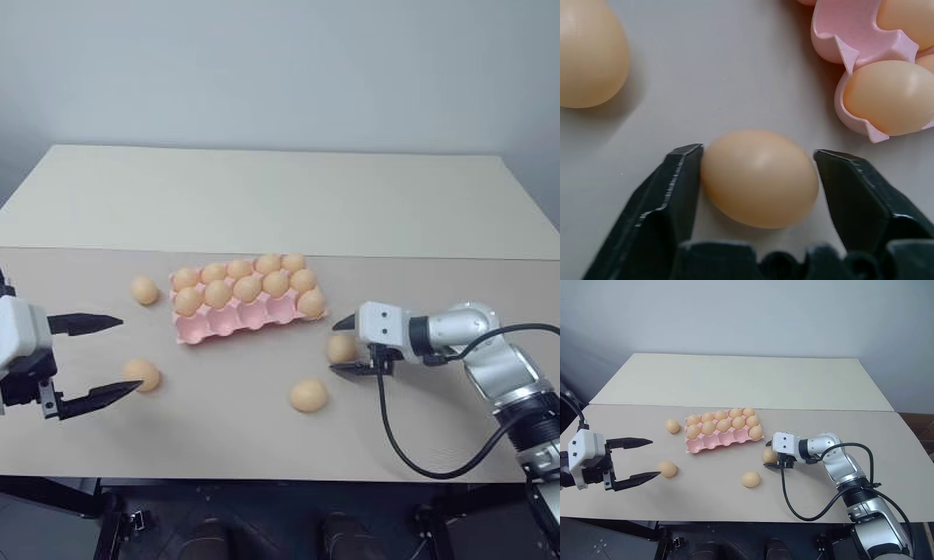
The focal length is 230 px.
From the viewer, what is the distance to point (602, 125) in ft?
0.321

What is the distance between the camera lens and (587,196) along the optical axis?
8.8 cm

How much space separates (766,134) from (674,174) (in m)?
0.039

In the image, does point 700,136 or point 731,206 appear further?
point 700,136

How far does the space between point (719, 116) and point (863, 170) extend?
2.75 inches

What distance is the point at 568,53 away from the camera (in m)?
0.072

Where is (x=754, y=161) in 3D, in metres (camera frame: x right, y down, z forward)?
(0.004, 0.008, 0.081)

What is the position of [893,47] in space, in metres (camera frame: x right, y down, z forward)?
(0.080, -0.050, 0.122)

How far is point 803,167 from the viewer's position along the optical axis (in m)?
0.085

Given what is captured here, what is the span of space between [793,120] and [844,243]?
0.068 metres

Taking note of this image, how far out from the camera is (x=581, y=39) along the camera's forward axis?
0.073 m

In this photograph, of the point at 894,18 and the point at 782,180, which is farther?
the point at 894,18

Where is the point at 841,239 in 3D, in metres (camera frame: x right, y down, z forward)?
(0.035, 0.035, 0.081)

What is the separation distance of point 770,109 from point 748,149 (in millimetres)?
47

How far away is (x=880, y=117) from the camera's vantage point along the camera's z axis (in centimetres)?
10.8

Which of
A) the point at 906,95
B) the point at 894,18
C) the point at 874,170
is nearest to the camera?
the point at 874,170

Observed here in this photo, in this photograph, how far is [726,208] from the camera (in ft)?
0.275

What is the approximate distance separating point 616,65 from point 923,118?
0.130 meters

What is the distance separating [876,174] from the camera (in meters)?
0.070

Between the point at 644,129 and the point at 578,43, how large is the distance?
0.041m

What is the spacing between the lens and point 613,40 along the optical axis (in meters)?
0.081

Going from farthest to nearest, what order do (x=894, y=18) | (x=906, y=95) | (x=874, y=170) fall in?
(x=894, y=18) → (x=906, y=95) → (x=874, y=170)

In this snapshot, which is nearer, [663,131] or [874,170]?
[874,170]
